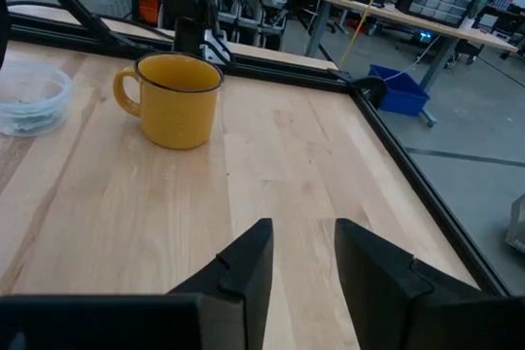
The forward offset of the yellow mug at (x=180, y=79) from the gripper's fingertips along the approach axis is 37.8 cm.
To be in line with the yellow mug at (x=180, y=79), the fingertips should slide 14.3 cm left.
